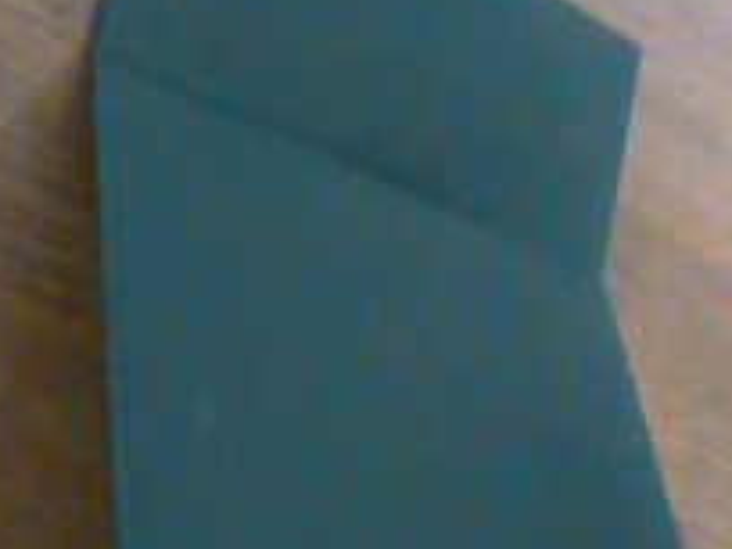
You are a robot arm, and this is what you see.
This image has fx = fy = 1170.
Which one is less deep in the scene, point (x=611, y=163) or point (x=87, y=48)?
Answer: Point (x=87, y=48)
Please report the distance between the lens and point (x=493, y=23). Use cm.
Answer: 37.8 centimeters
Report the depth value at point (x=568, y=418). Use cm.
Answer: 35.2 centimeters
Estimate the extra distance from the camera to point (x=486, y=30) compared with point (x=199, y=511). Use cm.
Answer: 14.6 centimeters
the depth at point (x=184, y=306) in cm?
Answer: 25.6 centimeters
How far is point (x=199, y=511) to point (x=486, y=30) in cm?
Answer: 20.1 centimeters
